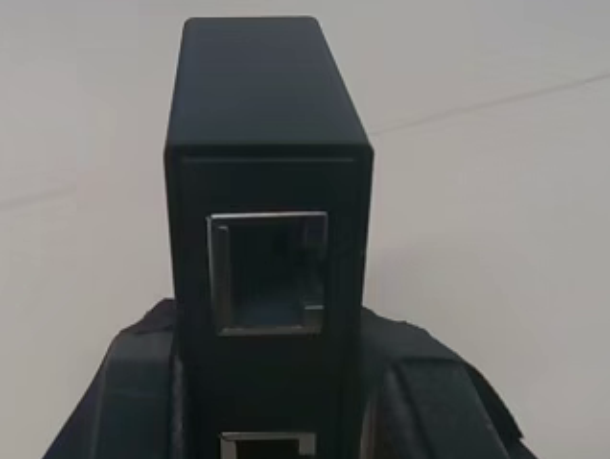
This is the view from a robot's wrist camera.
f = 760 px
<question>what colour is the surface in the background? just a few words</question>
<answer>pale greyish beige</answer>
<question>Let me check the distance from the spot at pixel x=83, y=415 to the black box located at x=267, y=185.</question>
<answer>About 28 millimetres.</answer>
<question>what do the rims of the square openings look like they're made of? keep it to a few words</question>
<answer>shiny metal</answer>
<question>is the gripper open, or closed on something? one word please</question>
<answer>closed</answer>
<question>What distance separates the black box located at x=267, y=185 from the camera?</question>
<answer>The depth is 75 millimetres.</answer>
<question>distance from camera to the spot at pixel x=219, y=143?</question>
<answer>It's 74 millimetres away.</answer>
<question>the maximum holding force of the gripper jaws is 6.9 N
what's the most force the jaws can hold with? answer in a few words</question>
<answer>6.9 N</answer>
